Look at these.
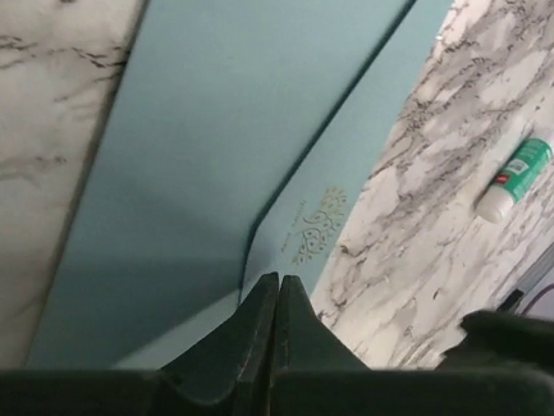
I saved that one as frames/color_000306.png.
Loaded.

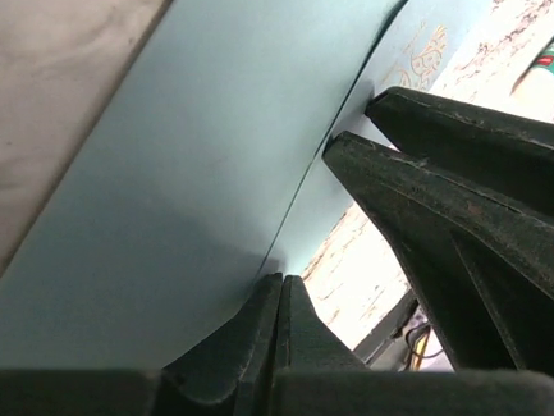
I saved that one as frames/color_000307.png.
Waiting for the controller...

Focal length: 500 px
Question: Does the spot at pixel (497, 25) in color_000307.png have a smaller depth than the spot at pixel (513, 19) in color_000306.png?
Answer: yes

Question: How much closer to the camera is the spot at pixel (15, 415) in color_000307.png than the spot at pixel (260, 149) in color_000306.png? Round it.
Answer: 11 centimeters

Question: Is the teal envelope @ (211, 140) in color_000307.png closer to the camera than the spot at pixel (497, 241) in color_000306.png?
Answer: yes

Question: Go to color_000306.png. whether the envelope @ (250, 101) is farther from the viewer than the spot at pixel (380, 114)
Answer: no

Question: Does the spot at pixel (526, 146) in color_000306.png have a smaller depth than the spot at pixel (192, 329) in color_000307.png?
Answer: no

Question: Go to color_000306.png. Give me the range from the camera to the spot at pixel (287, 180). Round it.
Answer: 15 centimeters

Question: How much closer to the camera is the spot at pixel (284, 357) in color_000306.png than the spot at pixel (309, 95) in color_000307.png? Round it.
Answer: 2 centimeters

